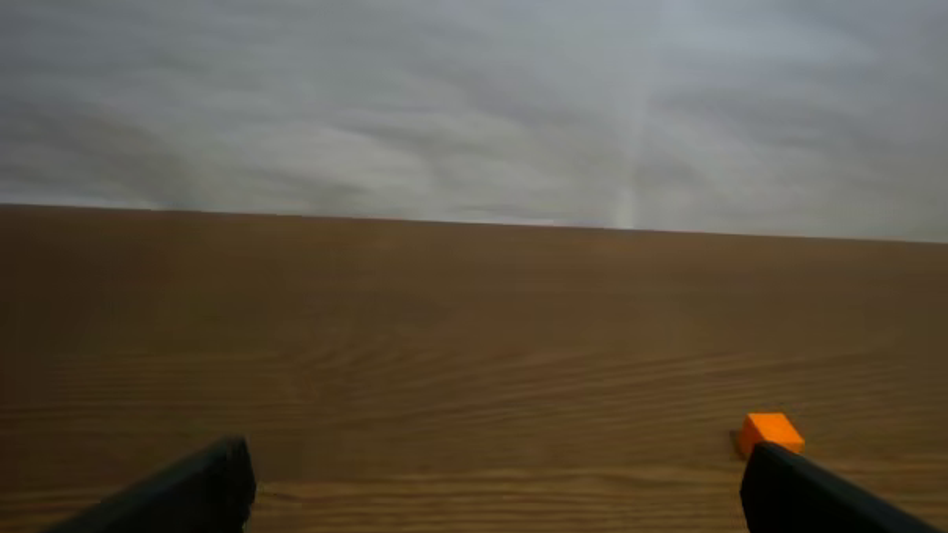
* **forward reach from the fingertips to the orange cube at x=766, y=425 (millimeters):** 196
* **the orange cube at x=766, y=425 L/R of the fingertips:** right
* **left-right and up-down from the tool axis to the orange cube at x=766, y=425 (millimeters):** right: 167; down: 157
